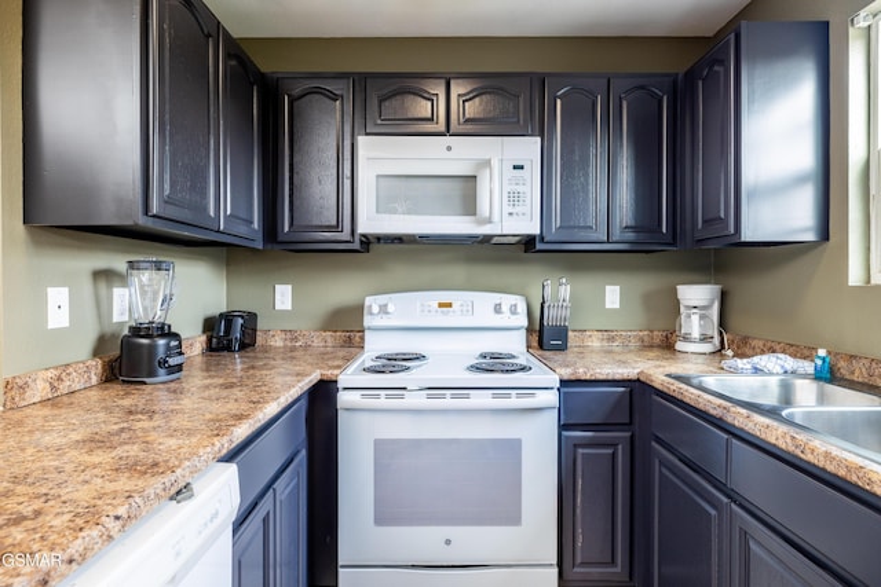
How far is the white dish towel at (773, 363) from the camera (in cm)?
159.2
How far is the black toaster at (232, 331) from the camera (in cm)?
211.9
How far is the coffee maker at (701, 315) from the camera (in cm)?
213.5
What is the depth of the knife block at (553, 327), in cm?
218.8
